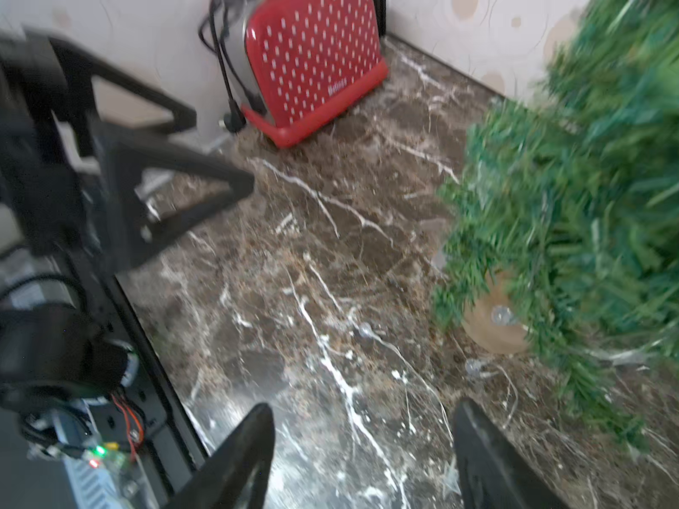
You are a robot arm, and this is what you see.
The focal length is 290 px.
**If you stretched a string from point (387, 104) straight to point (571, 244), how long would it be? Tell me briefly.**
Straight-line distance, point (387, 104) to point (571, 244): 508 millimeters.

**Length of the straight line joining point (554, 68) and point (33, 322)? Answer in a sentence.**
Taking depth into account, point (554, 68) and point (33, 322) are 465 millimeters apart.

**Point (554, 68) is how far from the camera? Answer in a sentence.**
From where the picture was taken, point (554, 68) is about 142 millimeters away.

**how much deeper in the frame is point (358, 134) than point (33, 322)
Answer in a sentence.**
The additional distance from the camera to point (358, 134), beyond point (33, 322), is 232 millimeters.

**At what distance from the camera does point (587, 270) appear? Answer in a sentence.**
The camera sees point (587, 270) at a depth of 127 millimeters.

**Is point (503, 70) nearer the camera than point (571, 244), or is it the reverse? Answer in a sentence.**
From the camera's viewpoint, the closer of point (503, 70) and point (571, 244) is point (571, 244).

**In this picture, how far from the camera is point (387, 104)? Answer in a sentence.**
The estimated depth of point (387, 104) from the camera is 559 millimeters.

